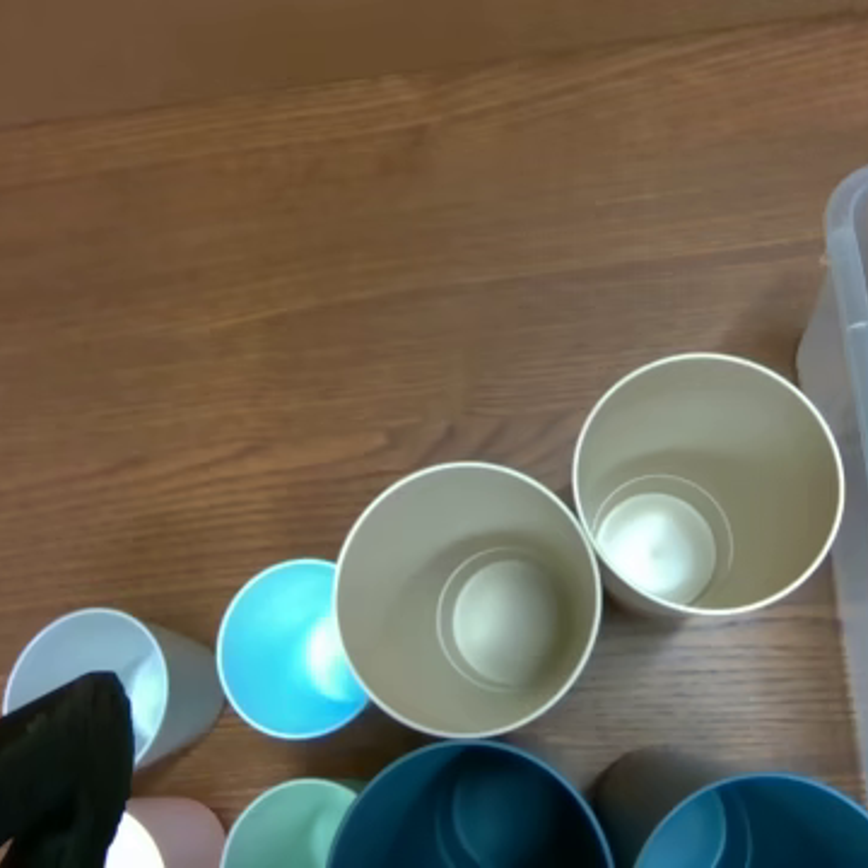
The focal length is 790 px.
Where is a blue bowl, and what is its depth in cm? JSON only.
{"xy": [295, 695], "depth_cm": 37.0}
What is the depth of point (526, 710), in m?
0.27
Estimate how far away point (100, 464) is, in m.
0.47
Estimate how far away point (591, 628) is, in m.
0.26
